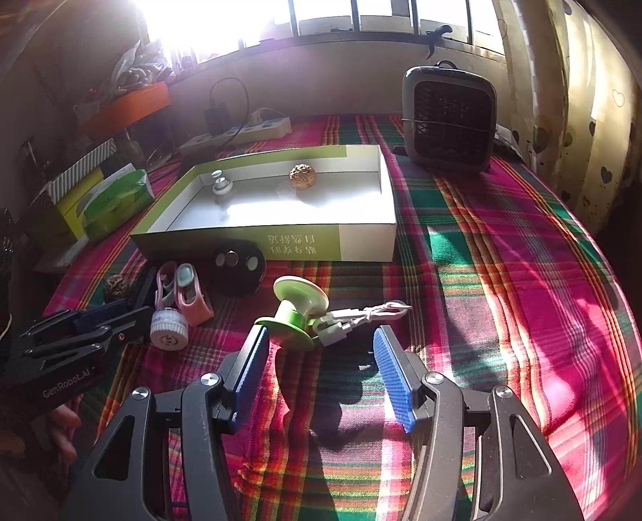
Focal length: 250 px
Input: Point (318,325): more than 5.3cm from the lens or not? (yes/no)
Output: Yes.
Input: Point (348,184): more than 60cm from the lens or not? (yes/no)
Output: No.
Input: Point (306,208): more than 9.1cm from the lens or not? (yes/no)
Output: Yes.
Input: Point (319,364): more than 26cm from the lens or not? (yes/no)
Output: No.
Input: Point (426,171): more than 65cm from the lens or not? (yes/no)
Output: No.
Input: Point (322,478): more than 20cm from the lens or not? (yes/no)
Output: No.
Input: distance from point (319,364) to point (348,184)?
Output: 18.6cm.
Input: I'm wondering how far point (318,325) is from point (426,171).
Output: 23.5cm.
